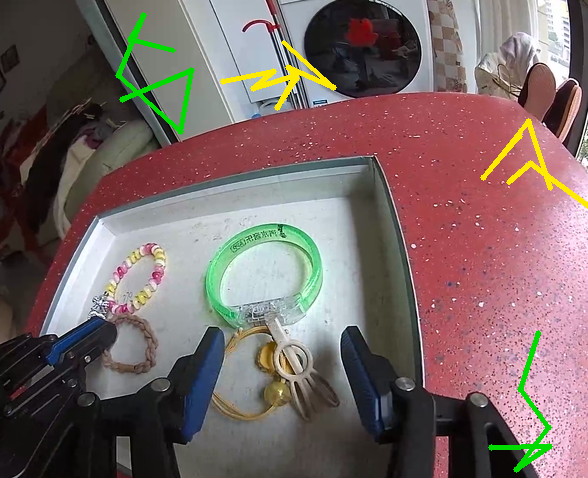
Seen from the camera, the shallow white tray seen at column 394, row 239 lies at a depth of 139 mm.
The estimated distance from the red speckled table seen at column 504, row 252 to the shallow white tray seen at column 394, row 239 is 94 mm.
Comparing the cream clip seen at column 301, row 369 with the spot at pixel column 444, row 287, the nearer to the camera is the cream clip seen at column 301, row 369.
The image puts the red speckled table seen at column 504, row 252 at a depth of 145 mm.
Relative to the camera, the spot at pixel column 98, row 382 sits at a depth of 143 mm.
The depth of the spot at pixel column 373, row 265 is 162 mm.
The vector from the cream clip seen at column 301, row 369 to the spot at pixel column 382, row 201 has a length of 115 mm.
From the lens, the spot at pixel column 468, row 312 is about 128 mm away.
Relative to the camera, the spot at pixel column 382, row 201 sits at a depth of 169 mm.
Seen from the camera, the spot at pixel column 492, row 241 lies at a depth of 153 mm.
